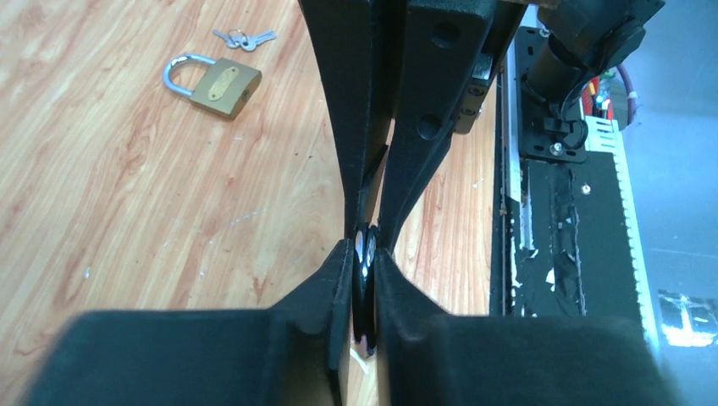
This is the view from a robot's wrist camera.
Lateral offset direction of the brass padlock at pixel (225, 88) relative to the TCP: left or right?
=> left
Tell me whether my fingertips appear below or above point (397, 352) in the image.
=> above
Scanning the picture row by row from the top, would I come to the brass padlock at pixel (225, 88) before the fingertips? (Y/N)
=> Y
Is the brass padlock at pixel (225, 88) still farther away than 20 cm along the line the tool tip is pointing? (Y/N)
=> Y
